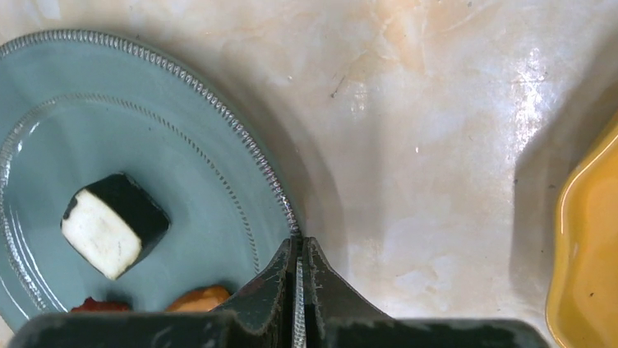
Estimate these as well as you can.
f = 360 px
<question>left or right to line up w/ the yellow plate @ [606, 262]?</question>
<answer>Right.</answer>
